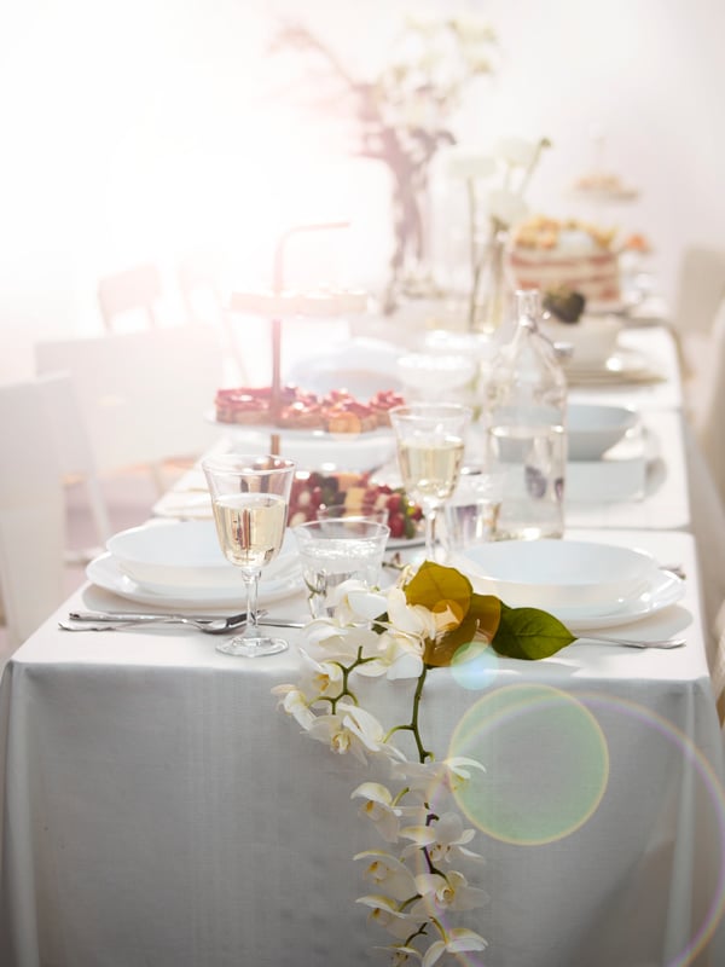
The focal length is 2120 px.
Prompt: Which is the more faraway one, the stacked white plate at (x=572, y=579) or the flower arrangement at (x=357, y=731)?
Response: The stacked white plate.

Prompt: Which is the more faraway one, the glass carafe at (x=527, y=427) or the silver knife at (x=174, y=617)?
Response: The glass carafe.

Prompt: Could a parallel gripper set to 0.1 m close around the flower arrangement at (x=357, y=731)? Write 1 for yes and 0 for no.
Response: 0

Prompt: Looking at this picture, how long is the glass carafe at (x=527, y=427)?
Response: Around 0.30 m.

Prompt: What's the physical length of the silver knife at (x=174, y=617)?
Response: Around 0.24 m.

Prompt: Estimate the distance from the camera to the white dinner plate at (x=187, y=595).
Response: Around 2.22 m.

